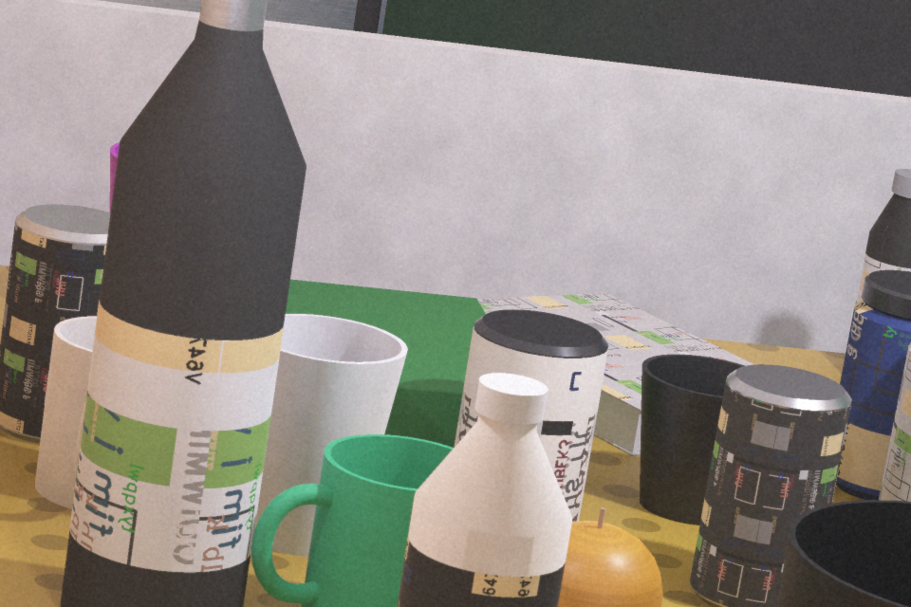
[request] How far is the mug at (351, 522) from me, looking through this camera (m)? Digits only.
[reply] 1.62
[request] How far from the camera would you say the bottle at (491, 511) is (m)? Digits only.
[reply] 1.44
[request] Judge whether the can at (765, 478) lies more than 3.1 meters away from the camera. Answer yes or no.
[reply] No.
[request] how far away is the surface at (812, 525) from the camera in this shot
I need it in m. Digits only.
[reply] 1.65
